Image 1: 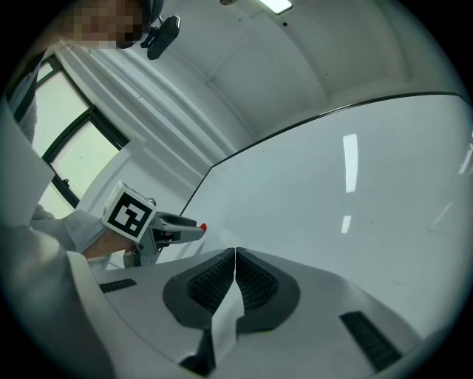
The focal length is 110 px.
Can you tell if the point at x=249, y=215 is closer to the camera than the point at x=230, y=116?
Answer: Yes.
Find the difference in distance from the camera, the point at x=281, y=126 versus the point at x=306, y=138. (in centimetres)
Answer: 133.9
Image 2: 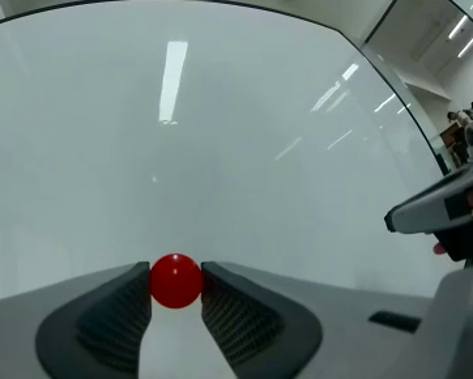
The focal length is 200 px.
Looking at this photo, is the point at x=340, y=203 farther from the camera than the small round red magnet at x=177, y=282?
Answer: Yes.
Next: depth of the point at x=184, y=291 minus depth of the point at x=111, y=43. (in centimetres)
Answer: -11.9
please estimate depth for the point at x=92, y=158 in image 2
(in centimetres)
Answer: 15.9
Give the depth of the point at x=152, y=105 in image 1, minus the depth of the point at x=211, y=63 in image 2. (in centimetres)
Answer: 44.7
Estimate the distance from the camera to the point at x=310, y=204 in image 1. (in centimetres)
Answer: 14.7
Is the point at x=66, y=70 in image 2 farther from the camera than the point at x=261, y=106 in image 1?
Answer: No.
